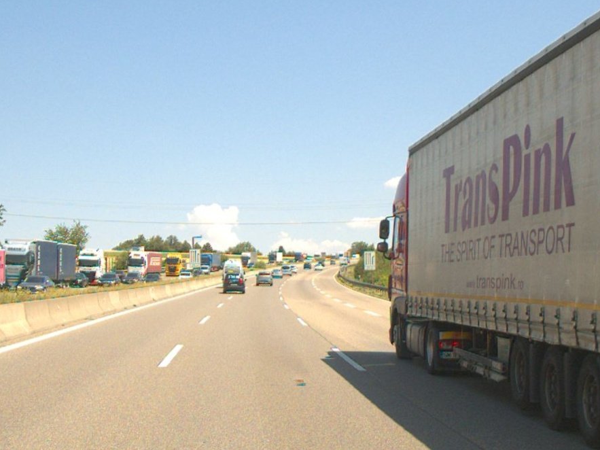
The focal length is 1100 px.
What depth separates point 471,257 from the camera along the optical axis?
16190 millimetres

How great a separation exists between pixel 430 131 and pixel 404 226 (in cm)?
404

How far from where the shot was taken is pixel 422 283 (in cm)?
1988

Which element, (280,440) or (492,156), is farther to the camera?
(492,156)

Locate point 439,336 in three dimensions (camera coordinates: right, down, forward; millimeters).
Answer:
(2231, 1695, 17644)

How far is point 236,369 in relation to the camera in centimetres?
1903

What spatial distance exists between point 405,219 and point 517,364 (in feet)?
29.2

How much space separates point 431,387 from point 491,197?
2933 mm

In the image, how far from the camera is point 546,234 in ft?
40.6

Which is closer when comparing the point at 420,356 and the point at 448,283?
the point at 448,283

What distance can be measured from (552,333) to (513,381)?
2.06 metres

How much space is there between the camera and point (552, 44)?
1227 cm

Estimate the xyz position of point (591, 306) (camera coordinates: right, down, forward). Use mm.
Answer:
(2828, 754, 10777)

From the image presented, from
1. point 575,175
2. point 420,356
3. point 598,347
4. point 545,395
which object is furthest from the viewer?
point 420,356

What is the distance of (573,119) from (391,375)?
760 centimetres

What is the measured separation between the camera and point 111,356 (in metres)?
21.2

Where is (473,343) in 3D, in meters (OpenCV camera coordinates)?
(2.75, 1.80, 17.47)

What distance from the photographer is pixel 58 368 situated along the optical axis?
724 inches

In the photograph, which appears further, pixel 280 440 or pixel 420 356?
pixel 420 356

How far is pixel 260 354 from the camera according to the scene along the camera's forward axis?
2280cm

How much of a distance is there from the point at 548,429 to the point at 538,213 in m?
2.43

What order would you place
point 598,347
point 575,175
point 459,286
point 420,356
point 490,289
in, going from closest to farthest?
point 598,347
point 575,175
point 490,289
point 459,286
point 420,356

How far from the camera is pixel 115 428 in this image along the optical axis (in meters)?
11.2
